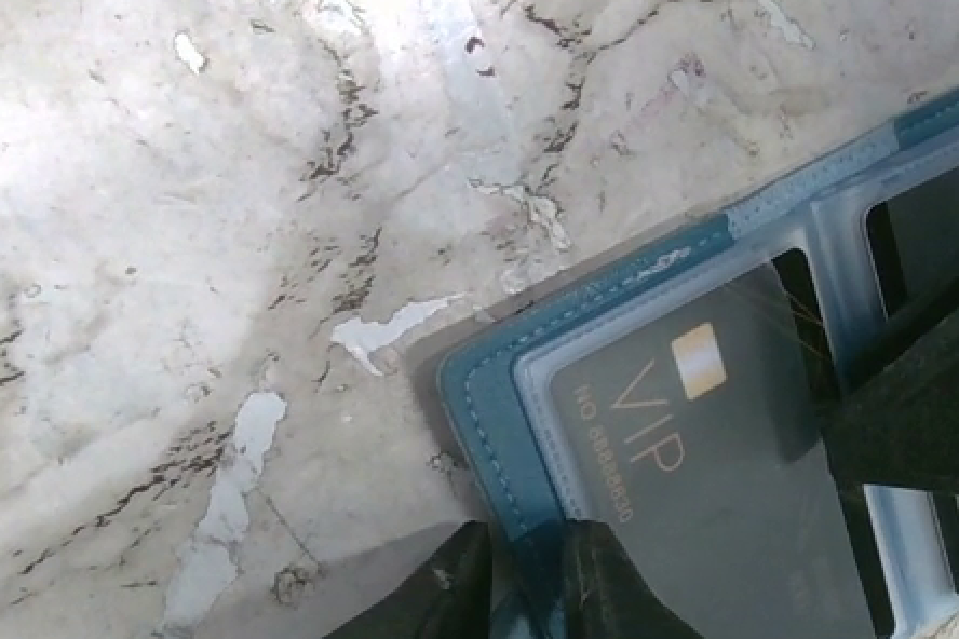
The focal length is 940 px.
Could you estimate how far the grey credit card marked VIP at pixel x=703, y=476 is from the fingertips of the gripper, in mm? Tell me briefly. Something like 34 mm.
